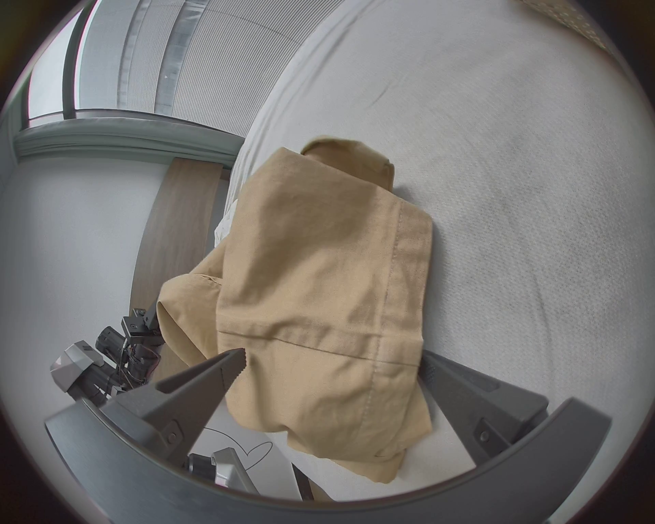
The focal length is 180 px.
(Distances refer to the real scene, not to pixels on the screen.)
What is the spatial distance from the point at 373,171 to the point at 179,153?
150.5 cm

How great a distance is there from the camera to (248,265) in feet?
0.318

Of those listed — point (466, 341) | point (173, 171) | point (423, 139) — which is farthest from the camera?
point (173, 171)

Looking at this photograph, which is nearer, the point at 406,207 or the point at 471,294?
the point at 471,294

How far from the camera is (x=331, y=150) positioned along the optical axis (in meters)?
0.101

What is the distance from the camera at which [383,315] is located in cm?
8.0

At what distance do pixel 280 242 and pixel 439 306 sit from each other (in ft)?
0.318

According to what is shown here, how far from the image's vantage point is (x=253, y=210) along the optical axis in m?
0.100

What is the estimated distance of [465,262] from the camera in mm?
78

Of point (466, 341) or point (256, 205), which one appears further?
point (256, 205)

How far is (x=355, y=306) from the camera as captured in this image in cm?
8.3

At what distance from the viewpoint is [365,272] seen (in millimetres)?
90

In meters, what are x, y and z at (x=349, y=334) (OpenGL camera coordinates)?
(0.011, -0.034, -0.079)

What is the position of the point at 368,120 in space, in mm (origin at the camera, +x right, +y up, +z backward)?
(39, 135, -138)

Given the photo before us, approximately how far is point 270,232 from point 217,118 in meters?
1.399

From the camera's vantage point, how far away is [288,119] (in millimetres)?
321

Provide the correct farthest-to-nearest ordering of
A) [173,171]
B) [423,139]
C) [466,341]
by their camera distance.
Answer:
1. [173,171]
2. [423,139]
3. [466,341]

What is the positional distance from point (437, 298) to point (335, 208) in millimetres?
78

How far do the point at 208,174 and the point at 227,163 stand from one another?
17.6 cm

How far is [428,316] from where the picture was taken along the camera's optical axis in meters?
0.092

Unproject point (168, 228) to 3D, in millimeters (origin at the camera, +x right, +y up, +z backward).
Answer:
(-919, 198, -802)

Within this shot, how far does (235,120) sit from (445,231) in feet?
4.711

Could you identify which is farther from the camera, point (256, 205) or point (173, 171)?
point (173, 171)
